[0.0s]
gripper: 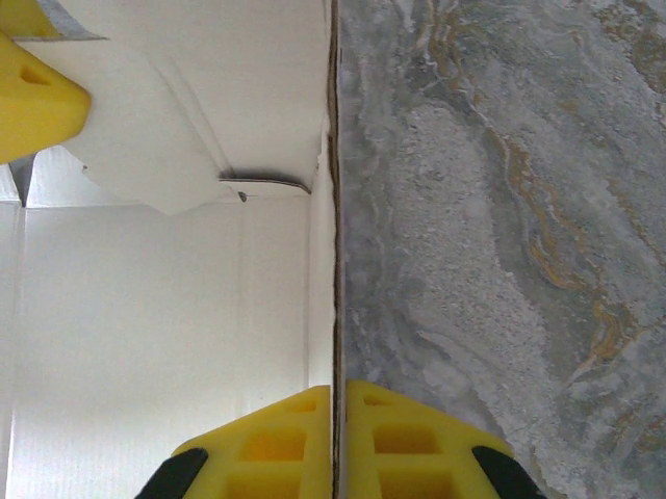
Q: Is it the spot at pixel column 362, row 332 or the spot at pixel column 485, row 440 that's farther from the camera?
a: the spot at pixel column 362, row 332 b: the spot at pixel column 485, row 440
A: a
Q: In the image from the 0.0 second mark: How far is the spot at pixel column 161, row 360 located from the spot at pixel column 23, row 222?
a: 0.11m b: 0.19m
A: a
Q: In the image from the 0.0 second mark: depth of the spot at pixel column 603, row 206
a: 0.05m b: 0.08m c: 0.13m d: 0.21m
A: d
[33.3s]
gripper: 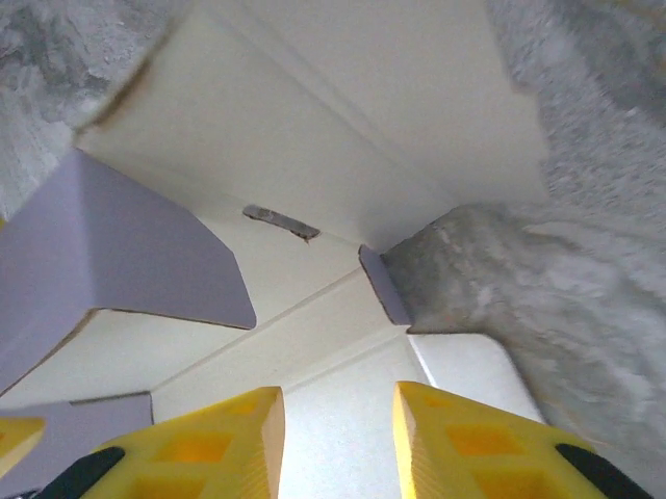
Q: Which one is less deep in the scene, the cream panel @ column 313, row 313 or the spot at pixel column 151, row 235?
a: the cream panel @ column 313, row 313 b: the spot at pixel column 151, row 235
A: b
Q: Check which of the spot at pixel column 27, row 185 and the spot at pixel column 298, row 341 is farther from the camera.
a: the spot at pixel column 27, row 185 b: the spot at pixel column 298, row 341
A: a
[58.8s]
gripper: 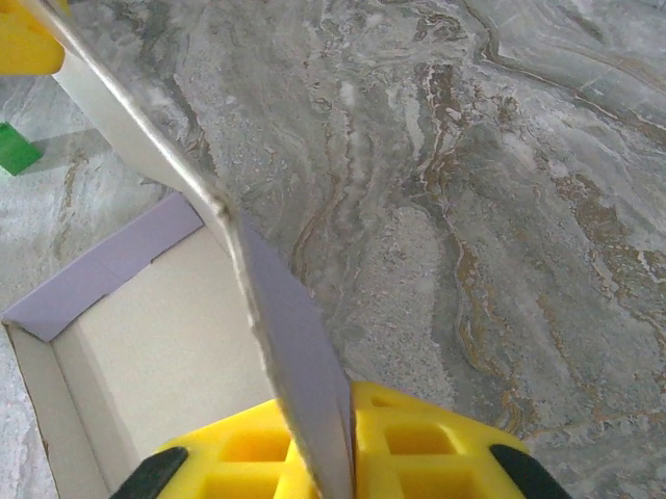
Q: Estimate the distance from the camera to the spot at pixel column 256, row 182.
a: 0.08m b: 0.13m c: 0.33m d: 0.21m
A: c
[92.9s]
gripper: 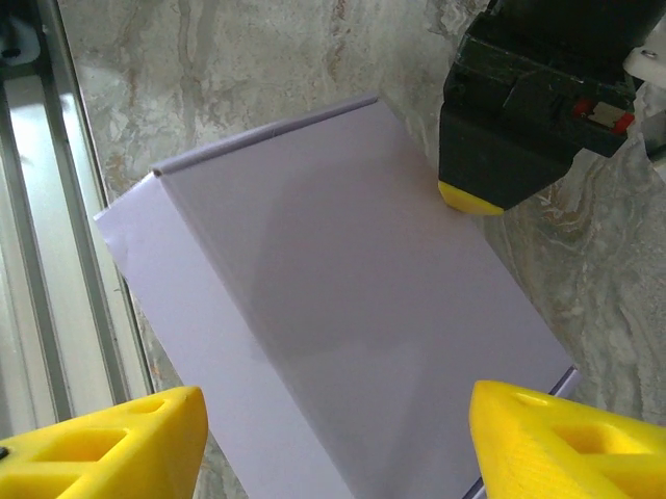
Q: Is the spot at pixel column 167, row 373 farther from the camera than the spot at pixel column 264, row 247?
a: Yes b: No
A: a
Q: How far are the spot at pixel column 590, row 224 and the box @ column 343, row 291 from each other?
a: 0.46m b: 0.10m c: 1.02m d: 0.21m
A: d
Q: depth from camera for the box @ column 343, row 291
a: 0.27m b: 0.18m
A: b
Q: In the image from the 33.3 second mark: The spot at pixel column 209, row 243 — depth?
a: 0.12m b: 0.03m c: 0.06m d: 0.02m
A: a
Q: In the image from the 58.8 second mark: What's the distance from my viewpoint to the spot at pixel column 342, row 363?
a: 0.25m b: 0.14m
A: a
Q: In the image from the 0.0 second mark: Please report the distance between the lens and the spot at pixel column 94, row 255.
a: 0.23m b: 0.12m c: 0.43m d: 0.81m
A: a
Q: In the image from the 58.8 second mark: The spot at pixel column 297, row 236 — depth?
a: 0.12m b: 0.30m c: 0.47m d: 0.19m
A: b
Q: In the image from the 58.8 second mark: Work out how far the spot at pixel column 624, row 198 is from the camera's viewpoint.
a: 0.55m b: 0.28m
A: b
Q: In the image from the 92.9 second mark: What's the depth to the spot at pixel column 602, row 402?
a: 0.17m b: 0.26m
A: b
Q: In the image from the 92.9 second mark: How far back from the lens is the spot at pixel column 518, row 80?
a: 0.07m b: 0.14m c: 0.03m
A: b
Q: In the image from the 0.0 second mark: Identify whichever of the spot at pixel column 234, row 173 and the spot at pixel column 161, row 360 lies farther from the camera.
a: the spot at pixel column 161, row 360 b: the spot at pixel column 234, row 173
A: a
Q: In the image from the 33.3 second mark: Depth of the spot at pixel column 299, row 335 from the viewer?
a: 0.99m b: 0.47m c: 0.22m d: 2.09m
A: c
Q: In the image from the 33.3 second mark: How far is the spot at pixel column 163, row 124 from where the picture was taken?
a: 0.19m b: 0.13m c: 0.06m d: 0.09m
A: d
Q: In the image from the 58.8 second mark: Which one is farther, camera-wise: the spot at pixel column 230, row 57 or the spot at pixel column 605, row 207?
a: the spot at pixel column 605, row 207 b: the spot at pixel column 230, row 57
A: b
